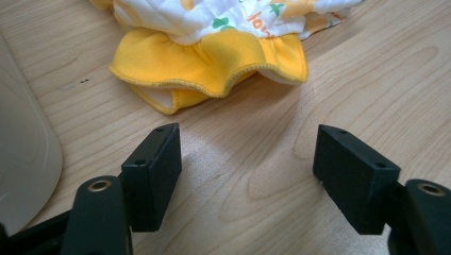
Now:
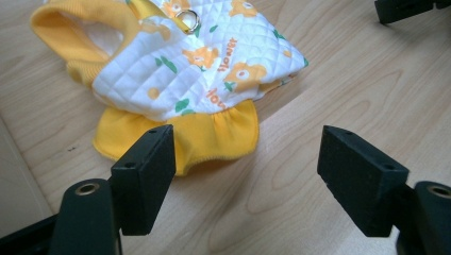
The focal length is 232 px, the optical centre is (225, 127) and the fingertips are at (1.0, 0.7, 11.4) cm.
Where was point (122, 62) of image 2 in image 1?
out of view
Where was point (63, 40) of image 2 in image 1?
out of view
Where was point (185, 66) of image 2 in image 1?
out of view
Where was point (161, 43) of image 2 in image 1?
out of view
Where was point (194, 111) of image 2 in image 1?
[235, 28]
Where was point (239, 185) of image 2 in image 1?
[284, 127]
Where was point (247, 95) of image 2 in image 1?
[293, 27]
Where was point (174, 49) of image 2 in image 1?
out of view
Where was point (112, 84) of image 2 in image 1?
out of view
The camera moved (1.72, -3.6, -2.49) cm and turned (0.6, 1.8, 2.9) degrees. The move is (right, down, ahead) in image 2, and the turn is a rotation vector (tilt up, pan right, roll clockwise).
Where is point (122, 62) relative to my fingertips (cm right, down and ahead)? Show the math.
Match in image 1: out of view, so can't triangulate
Depth ≈ 13.1 cm
Right of the camera = (x − centre x) × depth / focal length = (122 − 225) × 13.1 / 232 = -5.8 cm
Down from the camera = (y − centre y) × depth / focal length = (62 − 127) × 13.1 / 232 = -3.7 cm
Offset = (right, down, depth) − fingertips = (-5.8, -3.7, 13.1) − (1.0, 0.7, 11.4) = (-6.8, -4.4, 1.7) cm
Would the fingertips close on that exact spot? no
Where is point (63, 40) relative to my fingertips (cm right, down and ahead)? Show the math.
Match in image 1: out of view, so can't triangulate
Depth ≈ 17.7 cm
Right of the camera ≈ -12.6 cm
Down from the camera ≈ -6.7 cm
Offset = (right, down, depth) − fingertips = (-12.6, -6.7, 17.7) − (1.0, 0.7, 11.4) = (-13.6, -7.4, 6.3) cm
Would the fingertips close on that exact spot? no
